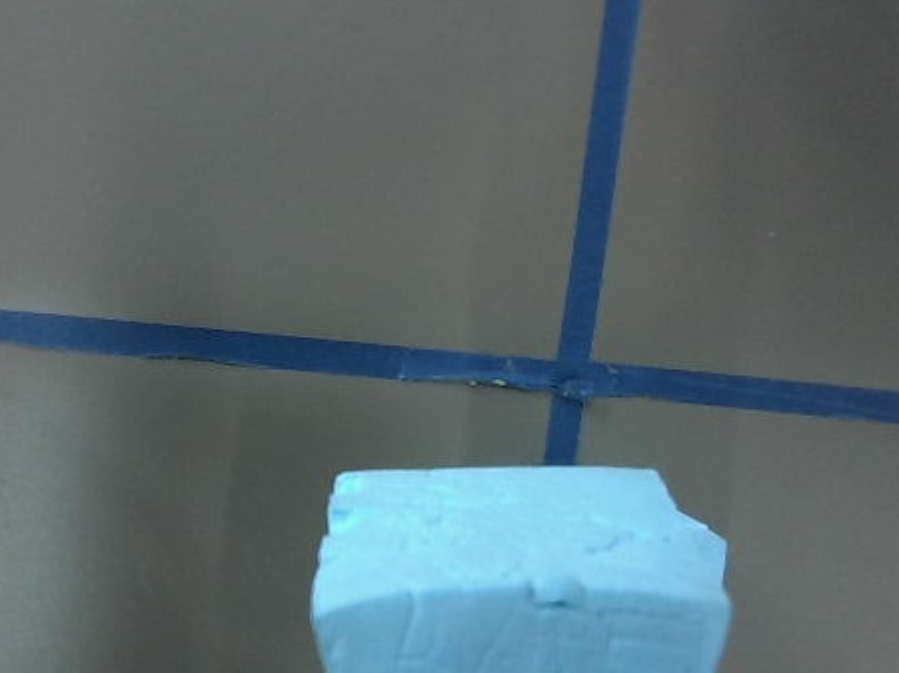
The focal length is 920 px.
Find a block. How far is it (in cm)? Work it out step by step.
Position in the image: (520, 622)
Opposite edges: (322, 660), (718, 660)
Span in pixels = 718 - 322 = 396 px
Actual span ≈ 5.8 cm
Depth = focal length × actual span / span in pixels = 920 × 5.8 / 396 = 13.5 cm
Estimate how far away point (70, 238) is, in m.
0.26
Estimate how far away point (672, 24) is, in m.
0.27
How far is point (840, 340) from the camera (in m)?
0.28
